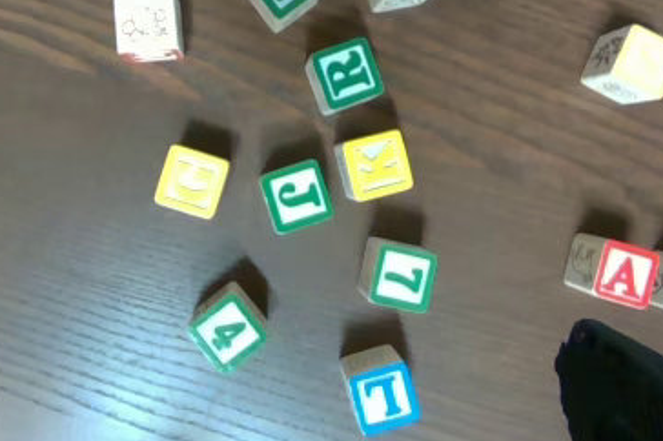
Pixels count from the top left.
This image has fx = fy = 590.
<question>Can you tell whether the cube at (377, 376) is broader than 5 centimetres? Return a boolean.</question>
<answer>false</answer>
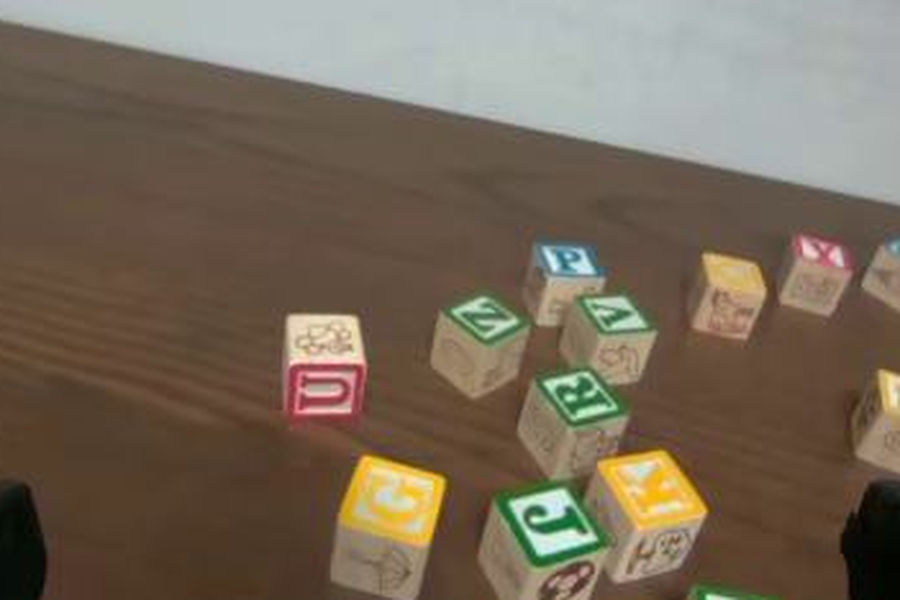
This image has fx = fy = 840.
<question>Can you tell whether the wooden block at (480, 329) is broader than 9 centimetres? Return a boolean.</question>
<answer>false</answer>
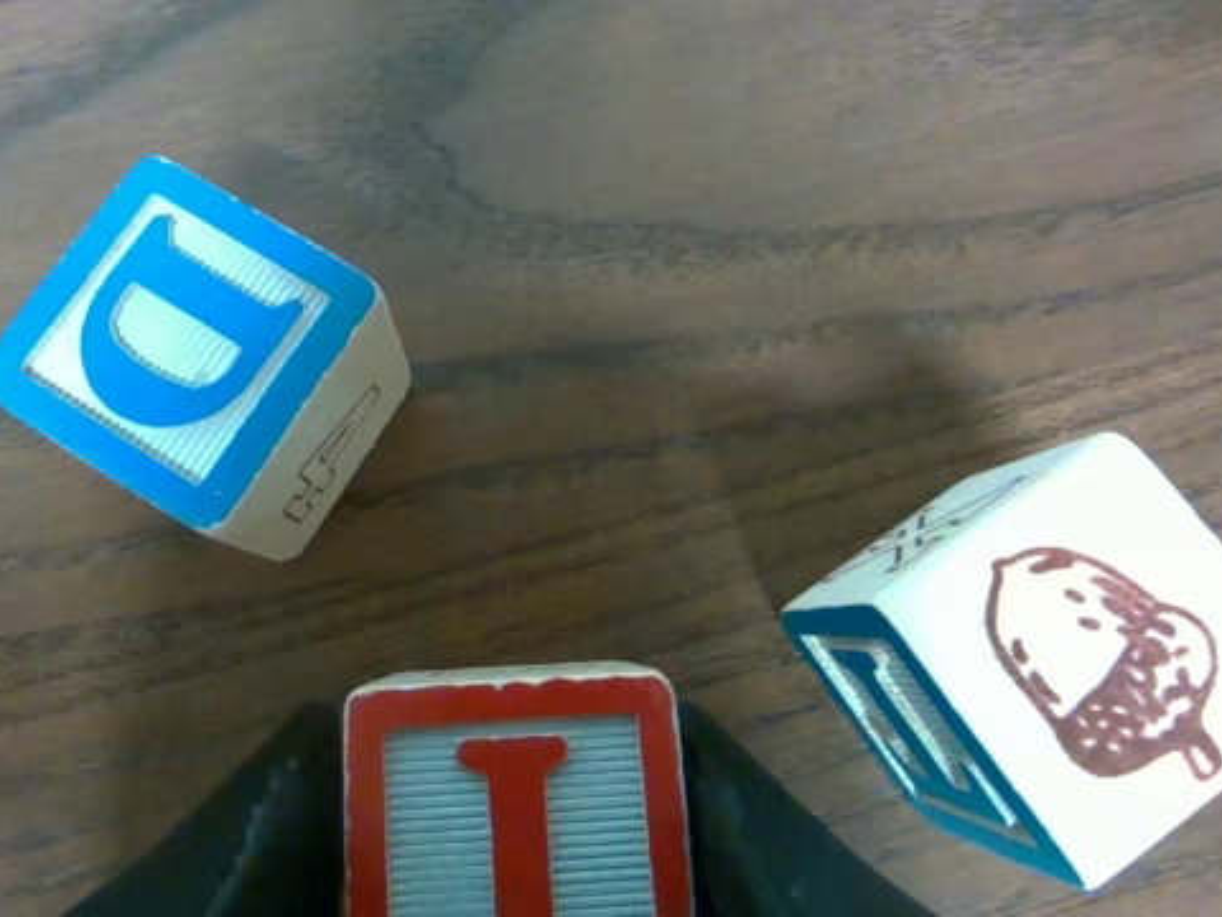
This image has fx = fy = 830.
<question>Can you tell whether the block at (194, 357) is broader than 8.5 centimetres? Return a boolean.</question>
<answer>false</answer>
